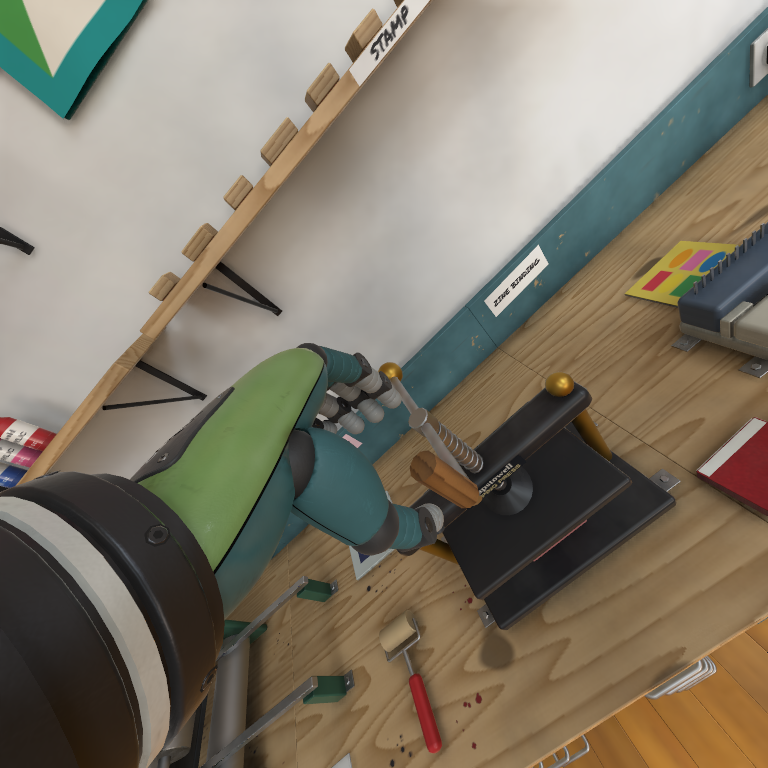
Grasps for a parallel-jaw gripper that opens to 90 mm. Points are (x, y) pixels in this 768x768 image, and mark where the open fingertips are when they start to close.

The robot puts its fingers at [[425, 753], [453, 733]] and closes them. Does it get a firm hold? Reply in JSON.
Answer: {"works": false, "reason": "off_balance"}

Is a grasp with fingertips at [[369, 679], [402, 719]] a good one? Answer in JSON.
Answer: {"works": false, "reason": "misses"}

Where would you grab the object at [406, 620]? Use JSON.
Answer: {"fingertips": [[404, 686], [429, 664]]}

